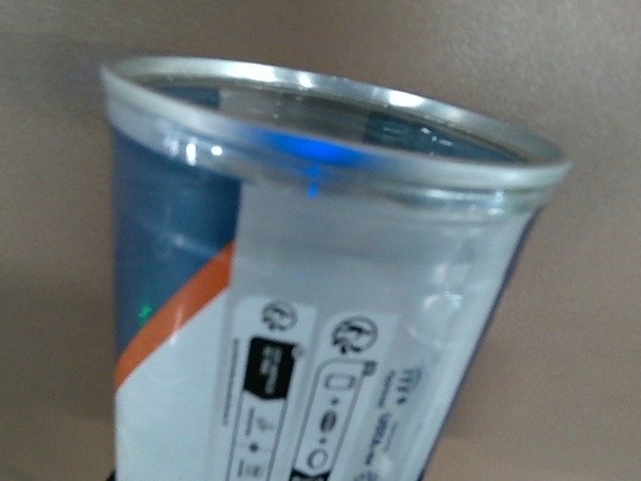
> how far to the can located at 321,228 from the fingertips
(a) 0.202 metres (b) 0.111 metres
(b) 0.111 metres
